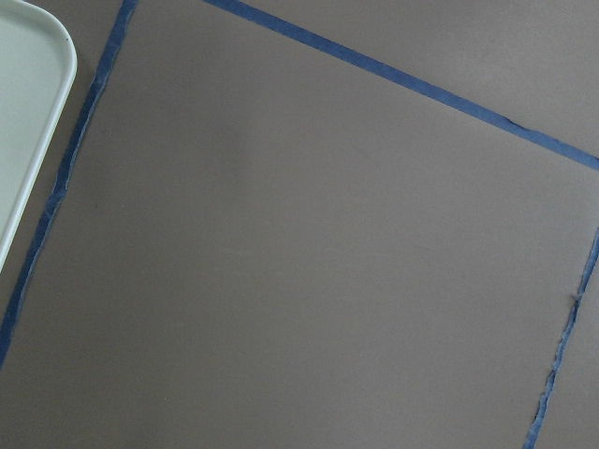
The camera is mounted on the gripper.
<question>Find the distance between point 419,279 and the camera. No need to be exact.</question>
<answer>334mm</answer>
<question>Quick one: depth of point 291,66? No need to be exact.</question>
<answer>315mm</answer>
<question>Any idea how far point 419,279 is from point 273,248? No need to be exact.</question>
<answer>115mm</answer>
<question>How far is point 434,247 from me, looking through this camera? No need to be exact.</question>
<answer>335mm</answer>
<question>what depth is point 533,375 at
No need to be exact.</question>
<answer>351mm</answer>
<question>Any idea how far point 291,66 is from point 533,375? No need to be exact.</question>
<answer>308mm</answer>
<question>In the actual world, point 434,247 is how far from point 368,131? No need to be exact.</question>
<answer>102mm</answer>
